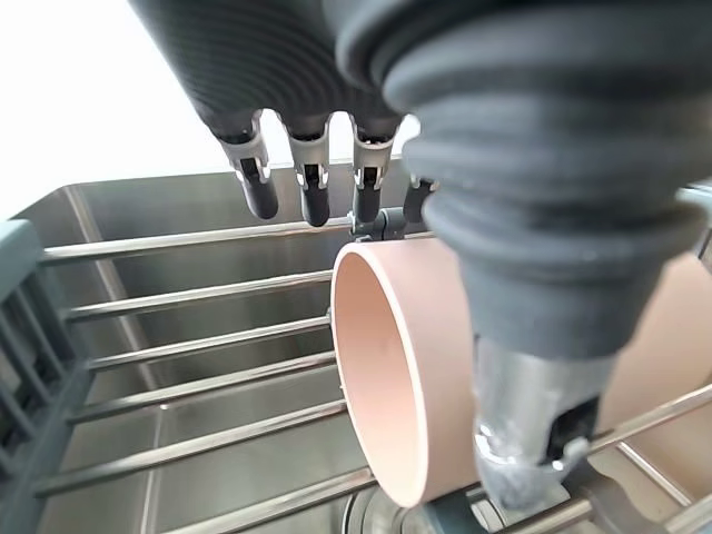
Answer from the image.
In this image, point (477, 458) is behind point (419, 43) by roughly 3 centimetres.
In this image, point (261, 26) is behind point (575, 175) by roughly 2 centimetres.
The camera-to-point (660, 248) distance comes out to 5 centimetres.
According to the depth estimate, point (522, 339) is 6 centimetres from the camera.
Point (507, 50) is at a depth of 4 centimetres.
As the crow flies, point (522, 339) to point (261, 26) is 7 centimetres.
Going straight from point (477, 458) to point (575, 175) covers 7 centimetres.
